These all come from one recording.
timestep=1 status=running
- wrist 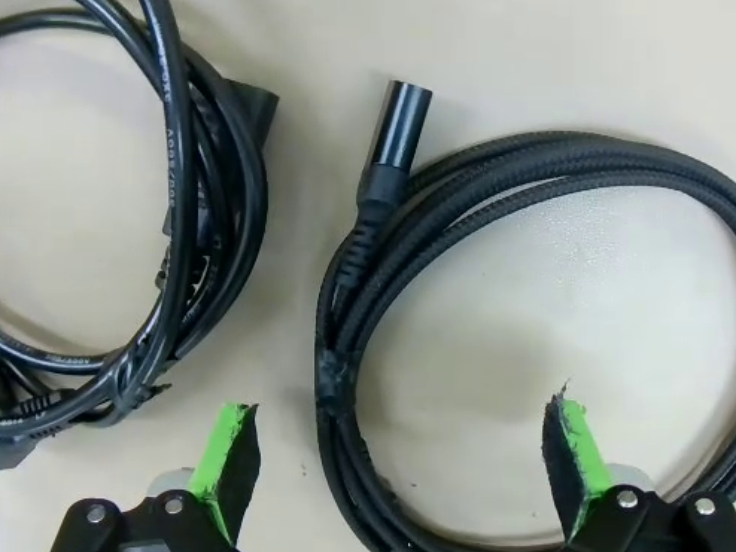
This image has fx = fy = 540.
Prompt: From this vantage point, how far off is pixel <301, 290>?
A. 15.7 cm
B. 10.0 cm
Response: A

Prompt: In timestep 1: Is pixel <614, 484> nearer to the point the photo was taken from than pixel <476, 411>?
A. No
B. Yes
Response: B

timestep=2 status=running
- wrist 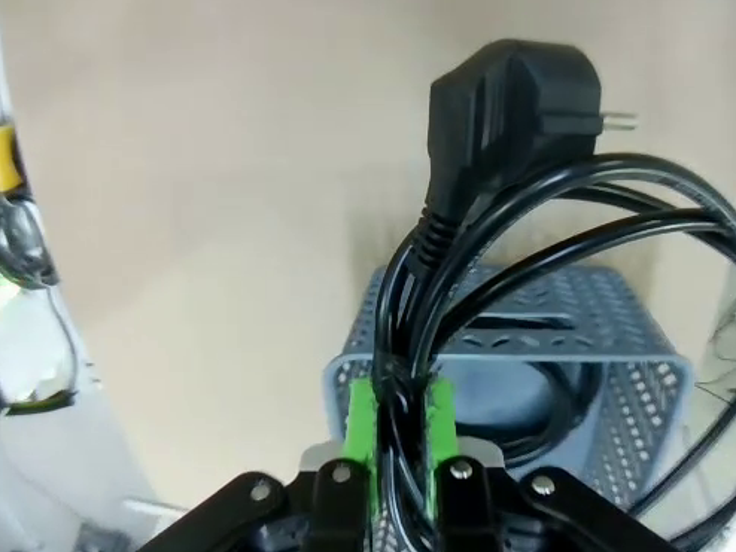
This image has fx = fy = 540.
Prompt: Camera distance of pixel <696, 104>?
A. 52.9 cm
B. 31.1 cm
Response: B

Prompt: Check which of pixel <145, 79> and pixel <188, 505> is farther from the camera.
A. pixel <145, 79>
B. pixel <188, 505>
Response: B

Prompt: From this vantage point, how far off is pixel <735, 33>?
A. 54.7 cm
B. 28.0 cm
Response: B

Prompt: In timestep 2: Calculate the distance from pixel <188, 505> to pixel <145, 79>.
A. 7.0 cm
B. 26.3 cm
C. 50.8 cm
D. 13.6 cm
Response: C

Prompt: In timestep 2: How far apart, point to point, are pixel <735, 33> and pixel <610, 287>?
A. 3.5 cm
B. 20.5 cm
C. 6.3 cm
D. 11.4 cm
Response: B

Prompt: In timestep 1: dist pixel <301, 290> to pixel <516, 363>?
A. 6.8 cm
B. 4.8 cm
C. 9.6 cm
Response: A

